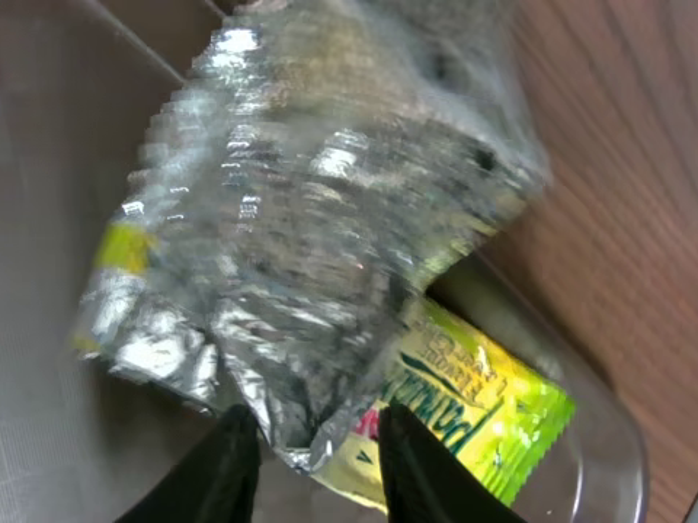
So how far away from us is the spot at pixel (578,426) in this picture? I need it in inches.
6.4 inches

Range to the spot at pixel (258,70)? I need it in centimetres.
9.2 centimetres

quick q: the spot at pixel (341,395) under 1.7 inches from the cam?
no

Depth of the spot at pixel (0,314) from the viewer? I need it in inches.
3.4 inches

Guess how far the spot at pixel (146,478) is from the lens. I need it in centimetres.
10.3 centimetres

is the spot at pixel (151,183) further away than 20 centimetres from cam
no

